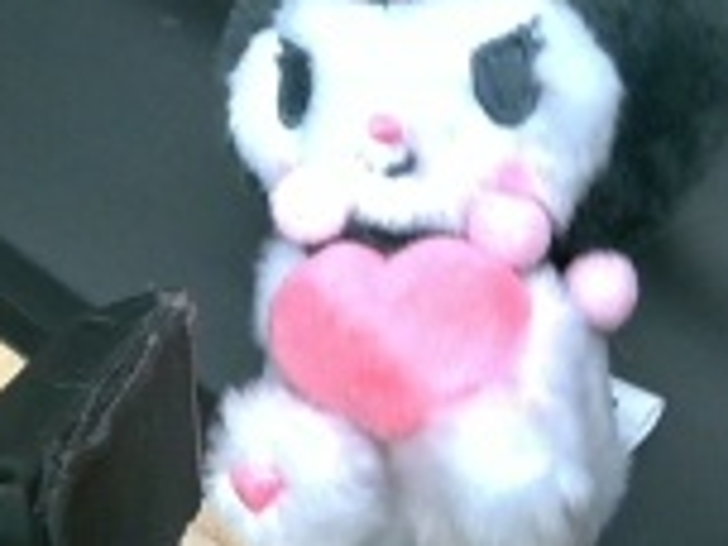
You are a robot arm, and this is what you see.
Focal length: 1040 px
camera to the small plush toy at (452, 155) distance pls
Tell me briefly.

Somewhere near 5.2 inches.

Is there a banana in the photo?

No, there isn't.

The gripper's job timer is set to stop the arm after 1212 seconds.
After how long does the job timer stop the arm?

1212 seconds

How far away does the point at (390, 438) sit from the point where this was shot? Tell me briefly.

I'd say 4.9 inches.

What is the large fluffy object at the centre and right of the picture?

A plush toy

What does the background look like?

It is a plain, dark grey surface.

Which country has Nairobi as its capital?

Nairobi is the capital of Kenya.

